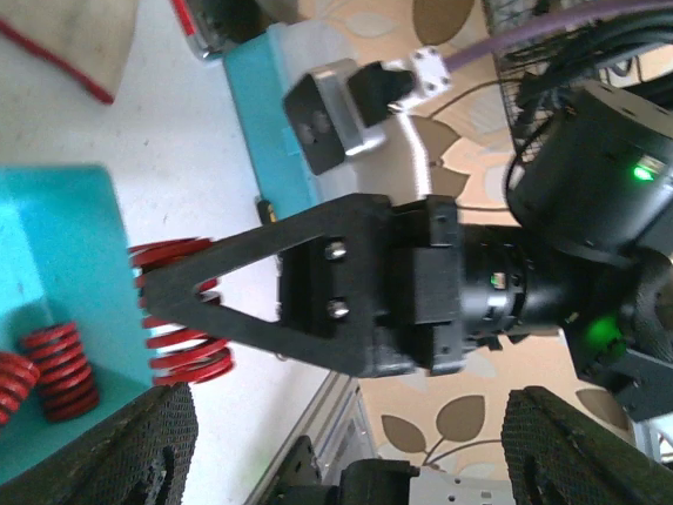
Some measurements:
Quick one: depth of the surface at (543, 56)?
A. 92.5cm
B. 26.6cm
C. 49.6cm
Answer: C.
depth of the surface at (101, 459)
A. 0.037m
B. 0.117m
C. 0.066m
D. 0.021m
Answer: C.
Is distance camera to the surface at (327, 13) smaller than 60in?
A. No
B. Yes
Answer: B.
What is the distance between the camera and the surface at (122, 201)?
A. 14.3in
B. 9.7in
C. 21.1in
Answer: A.
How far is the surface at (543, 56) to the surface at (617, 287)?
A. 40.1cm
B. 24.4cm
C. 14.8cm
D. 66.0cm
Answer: A.
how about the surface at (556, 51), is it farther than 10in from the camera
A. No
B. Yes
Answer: B.
